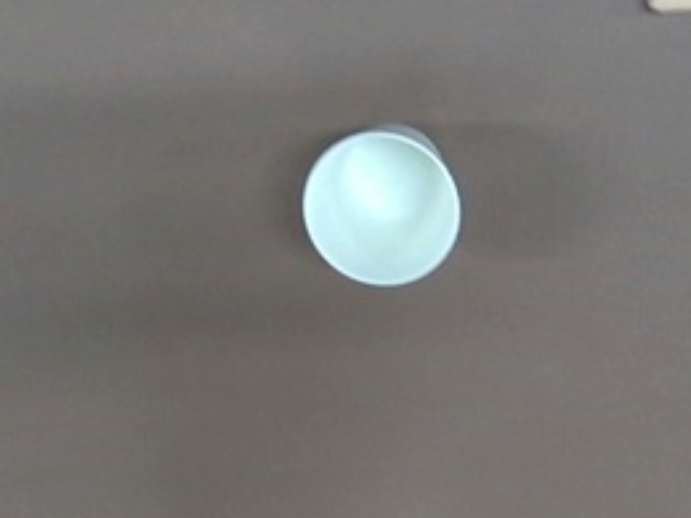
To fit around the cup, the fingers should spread 7.6 cm.
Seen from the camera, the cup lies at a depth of 53.3 cm.
